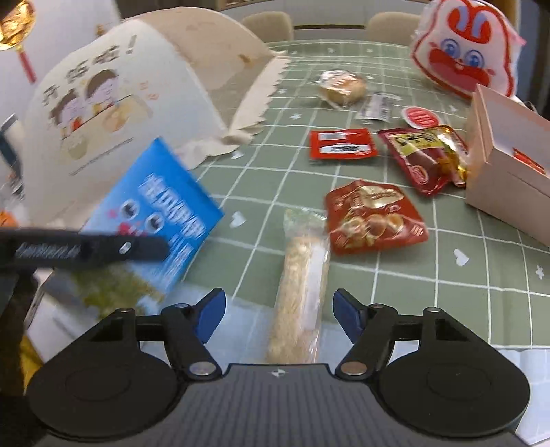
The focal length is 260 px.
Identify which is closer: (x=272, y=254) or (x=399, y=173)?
(x=272, y=254)

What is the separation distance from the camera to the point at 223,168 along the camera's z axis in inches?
11.27

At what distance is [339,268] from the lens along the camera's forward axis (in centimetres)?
18.9

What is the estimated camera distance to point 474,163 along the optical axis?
7.69 inches

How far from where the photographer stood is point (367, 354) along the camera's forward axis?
6.1 centimetres

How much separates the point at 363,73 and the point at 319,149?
11.85 inches

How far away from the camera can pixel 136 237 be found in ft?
0.478

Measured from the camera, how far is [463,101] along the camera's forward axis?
0.325 m

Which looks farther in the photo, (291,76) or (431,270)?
(291,76)

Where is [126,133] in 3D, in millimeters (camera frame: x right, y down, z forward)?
(-203, -133, 281)

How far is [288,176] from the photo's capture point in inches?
10.18

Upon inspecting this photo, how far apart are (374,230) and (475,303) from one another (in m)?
0.103

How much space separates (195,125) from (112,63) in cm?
17.2

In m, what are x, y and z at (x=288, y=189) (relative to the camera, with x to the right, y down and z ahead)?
(0.009, -0.042, 0.246)

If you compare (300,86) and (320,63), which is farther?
(320,63)

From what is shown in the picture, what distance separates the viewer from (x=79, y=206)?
28.8 centimetres

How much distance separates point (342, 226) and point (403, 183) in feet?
0.310

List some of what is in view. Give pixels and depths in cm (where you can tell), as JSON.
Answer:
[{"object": "cream food cover", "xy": [138, 93], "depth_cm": 26.9}, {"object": "rabbit-face bag", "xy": [461, 48], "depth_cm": 26.2}, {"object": "wrapped bun", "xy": [340, 86], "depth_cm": 31.4}, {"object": "clear-wrapped grain bar", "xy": [303, 296]}, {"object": "red nut pouch", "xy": [371, 217], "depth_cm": 19.2}, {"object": "red-and-gold pouch", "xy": [426, 155], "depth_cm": 22.1}]
